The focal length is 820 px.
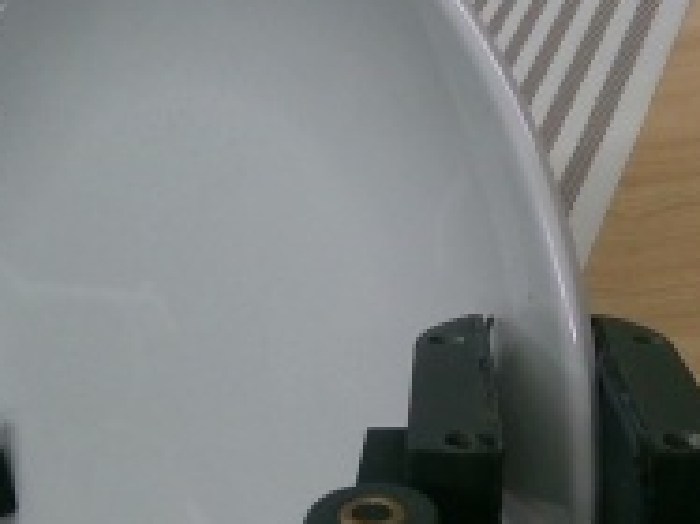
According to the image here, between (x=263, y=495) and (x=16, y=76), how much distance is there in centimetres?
11.4

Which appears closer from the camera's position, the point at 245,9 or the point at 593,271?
the point at 245,9

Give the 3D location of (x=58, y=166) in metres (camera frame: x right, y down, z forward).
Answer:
(-0.067, -0.022, 0.204)

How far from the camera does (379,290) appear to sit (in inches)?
5.40

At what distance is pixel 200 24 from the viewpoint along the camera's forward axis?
0.17 metres

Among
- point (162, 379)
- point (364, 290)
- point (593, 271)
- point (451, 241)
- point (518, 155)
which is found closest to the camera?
point (518, 155)

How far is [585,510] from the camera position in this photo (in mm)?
79

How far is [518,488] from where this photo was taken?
0.09 meters

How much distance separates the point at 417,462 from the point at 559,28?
34.2 cm

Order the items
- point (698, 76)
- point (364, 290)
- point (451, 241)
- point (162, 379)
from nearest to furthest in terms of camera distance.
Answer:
point (451, 241)
point (364, 290)
point (162, 379)
point (698, 76)

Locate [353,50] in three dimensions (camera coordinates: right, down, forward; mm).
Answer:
(1, -33, 132)

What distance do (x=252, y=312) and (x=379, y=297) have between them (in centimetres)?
4.0

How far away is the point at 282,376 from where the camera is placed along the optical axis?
162 millimetres

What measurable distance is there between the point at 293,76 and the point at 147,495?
100 mm

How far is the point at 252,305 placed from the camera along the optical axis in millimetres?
169

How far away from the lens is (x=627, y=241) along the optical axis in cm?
25.7

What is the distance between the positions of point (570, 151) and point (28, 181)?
0.19 metres

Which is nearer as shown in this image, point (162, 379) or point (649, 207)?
point (162, 379)

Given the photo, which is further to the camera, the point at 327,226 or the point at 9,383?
the point at 9,383

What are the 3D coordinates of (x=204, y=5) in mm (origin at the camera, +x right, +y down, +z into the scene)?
(-27, -49, 169)

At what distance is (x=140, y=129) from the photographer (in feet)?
0.62

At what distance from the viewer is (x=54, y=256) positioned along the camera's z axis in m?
0.21

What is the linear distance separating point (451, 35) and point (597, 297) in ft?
0.56
